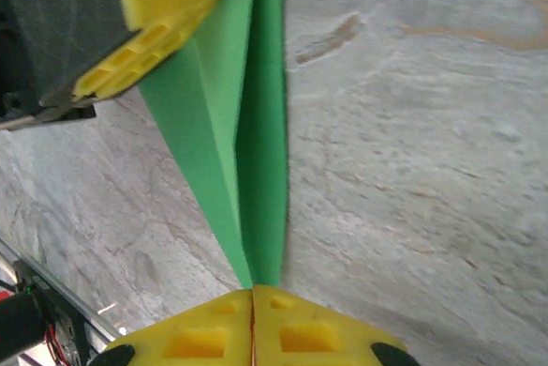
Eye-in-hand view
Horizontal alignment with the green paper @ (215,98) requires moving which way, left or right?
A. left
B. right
A
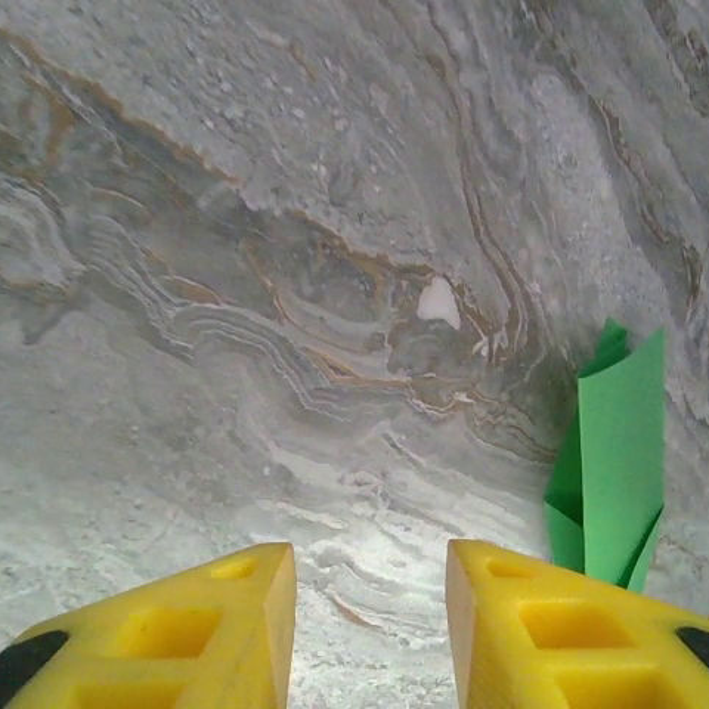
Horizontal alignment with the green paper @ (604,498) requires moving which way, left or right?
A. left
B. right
B
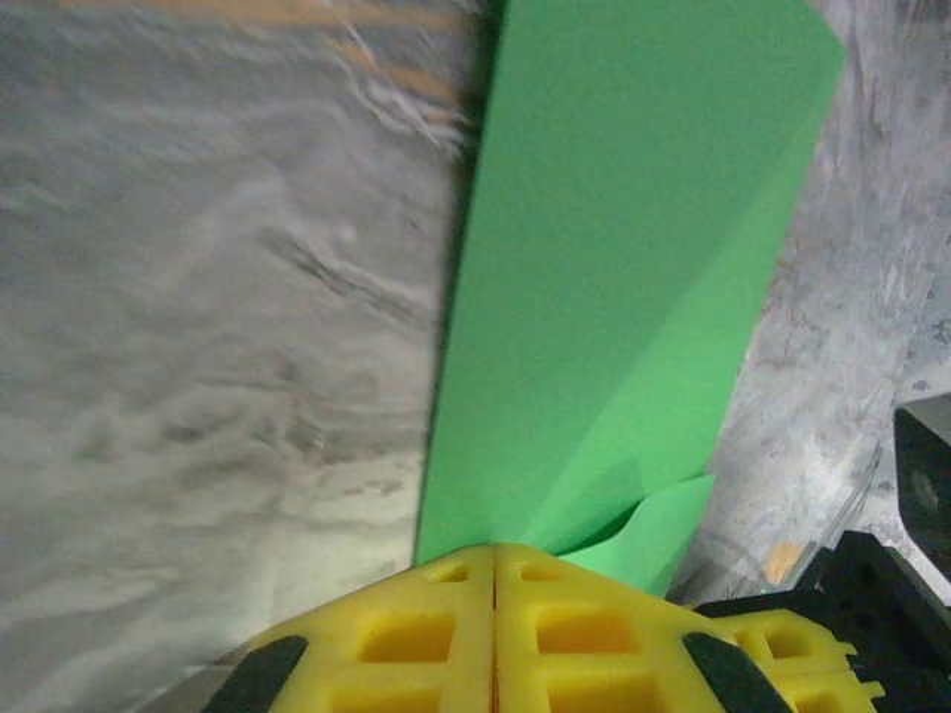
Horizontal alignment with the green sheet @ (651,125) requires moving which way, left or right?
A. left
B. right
B
